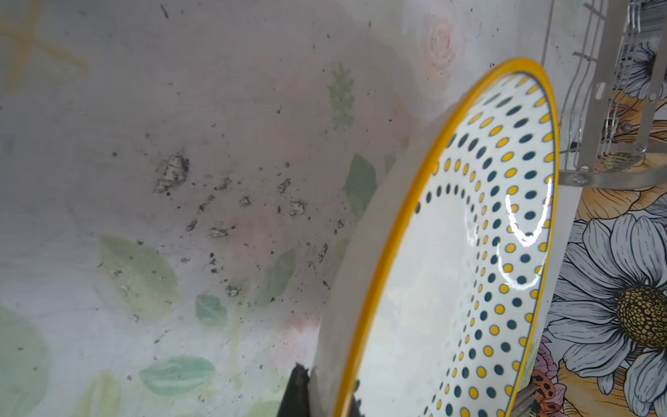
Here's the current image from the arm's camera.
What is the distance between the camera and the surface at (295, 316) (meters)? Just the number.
0.190
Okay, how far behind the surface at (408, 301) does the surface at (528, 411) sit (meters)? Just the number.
0.526
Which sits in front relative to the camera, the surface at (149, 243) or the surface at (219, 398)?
surface at (149, 243)
